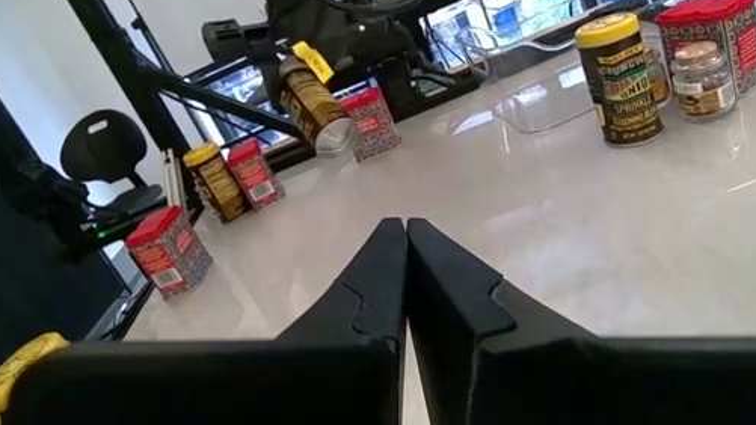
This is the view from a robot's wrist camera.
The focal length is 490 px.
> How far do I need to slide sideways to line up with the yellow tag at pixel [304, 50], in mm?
Left 69 mm.
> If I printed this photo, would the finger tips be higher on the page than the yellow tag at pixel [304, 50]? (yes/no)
No.
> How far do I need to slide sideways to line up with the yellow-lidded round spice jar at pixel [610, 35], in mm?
Right 190 mm.
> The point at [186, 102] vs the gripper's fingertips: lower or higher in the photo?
Higher.
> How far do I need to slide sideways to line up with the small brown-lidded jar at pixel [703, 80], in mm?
Right 271 mm.
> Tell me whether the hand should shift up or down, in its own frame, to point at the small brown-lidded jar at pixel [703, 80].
Down.
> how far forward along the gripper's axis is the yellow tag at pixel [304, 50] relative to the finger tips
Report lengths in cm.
39.0 cm.
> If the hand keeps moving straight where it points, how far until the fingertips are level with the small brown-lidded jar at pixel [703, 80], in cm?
30.3 cm.
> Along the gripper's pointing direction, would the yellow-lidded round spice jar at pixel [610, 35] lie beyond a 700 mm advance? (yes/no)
No.
